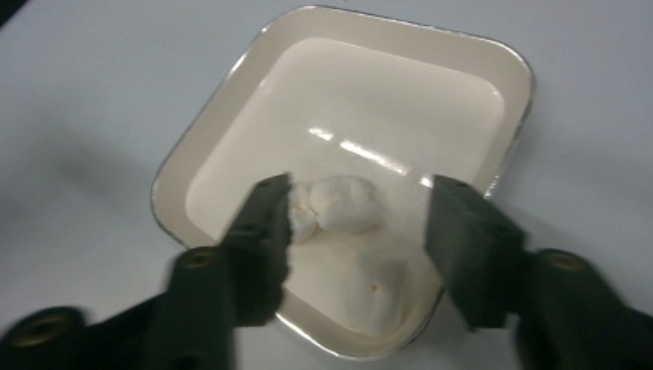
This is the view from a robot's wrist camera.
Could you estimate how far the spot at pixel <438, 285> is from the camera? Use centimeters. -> 12.4 cm or so.
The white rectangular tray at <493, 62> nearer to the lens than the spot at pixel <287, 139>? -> yes
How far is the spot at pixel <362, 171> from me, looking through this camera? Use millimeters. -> 164 mm, roughly.
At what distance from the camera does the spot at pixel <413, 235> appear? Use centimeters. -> That's 14.5 cm.
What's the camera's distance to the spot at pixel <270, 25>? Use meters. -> Approximately 0.199 m.
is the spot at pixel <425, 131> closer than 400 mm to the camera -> yes
